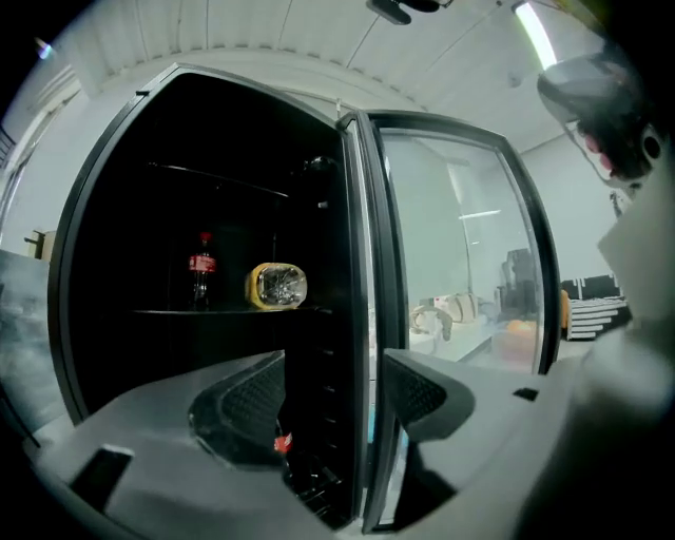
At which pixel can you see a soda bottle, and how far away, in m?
<199, 271>, 0.271 metres

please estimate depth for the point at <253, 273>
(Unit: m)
The point at <253, 273> sits about 0.269 metres away.

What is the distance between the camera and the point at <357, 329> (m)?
That's 0.228 metres.

